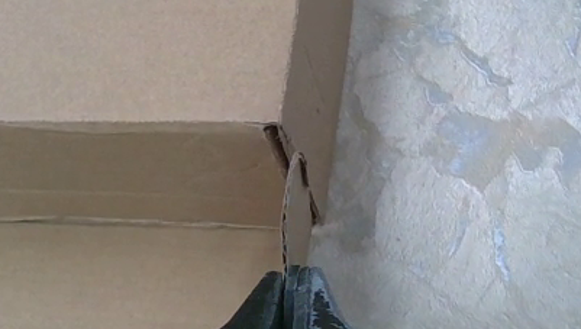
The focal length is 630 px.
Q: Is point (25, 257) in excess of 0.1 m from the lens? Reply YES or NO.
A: YES
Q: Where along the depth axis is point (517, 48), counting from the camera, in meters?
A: 0.214 m
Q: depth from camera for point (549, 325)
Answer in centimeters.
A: 16.9 cm
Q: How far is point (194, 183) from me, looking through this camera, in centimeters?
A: 16.7 cm
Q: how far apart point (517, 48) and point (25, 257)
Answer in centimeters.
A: 17.4 cm
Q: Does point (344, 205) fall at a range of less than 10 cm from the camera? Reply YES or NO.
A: NO
